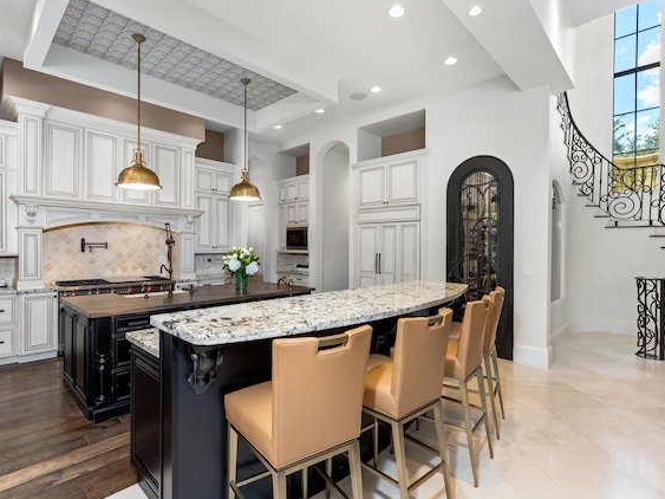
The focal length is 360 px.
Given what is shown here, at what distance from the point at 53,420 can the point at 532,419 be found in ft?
12.3

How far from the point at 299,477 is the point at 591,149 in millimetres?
6654

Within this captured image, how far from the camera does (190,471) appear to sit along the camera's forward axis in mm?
1576

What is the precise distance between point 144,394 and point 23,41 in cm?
402

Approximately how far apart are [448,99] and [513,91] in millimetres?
805

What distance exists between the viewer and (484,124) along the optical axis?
14.7 ft

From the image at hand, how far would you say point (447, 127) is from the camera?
4.82m

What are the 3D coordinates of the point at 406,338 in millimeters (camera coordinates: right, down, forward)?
(316, 379, 1551)

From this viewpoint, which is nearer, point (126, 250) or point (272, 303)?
point (272, 303)

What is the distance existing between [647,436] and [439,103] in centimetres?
406

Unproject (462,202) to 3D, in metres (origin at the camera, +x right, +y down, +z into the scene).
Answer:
(1.67, -0.60, 4.71)

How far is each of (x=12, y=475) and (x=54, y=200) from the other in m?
3.18

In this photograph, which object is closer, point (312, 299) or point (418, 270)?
point (312, 299)

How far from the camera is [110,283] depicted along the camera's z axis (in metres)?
4.55

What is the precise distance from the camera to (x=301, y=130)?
20.6 feet

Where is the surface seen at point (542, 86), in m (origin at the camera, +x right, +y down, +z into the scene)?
(2.31, -1.79, 4.03)

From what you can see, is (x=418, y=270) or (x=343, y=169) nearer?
(x=418, y=270)

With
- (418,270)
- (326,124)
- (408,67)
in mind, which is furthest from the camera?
(326,124)

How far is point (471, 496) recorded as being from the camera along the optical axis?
79.5 inches

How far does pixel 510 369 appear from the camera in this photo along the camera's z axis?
4.06 metres

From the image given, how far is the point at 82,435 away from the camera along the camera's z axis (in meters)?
2.55

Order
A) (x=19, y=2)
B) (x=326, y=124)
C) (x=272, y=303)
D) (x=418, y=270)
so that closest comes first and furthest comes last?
(x=272, y=303), (x=19, y=2), (x=418, y=270), (x=326, y=124)

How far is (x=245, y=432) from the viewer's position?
1440mm
